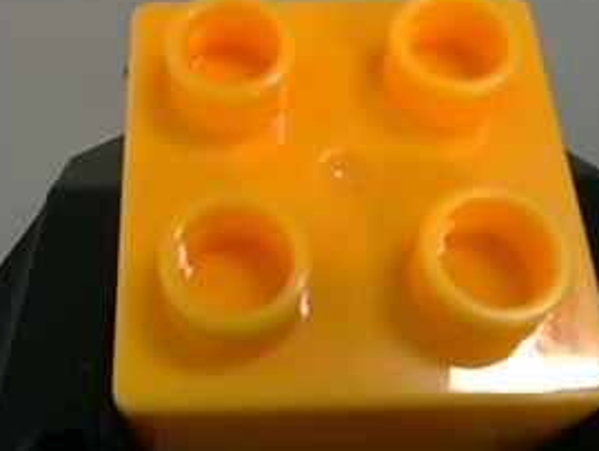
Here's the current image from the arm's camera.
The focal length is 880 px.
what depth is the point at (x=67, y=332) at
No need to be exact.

around 7 cm

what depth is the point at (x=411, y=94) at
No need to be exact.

around 7 cm

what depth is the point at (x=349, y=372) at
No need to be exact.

around 6 cm

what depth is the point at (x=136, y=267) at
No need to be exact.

around 6 cm

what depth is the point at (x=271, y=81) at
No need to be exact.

around 7 cm

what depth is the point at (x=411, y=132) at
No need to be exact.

around 7 cm

